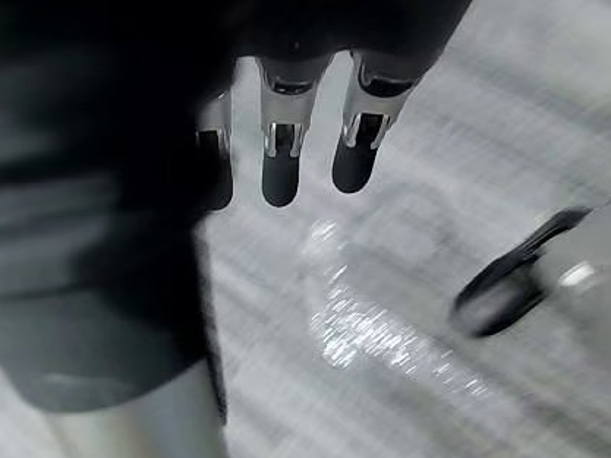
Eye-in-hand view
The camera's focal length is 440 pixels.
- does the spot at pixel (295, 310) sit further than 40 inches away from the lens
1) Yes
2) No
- 2
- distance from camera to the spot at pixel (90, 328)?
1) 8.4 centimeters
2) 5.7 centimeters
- 2
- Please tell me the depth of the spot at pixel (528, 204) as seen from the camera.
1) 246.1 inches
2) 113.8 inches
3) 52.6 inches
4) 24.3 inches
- 4
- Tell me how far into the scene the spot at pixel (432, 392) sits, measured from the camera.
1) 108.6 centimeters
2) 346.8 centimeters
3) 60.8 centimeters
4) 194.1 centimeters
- 3
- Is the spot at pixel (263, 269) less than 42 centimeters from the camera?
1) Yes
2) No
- 2
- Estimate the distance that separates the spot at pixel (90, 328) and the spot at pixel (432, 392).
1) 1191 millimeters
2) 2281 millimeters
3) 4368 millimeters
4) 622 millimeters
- 4
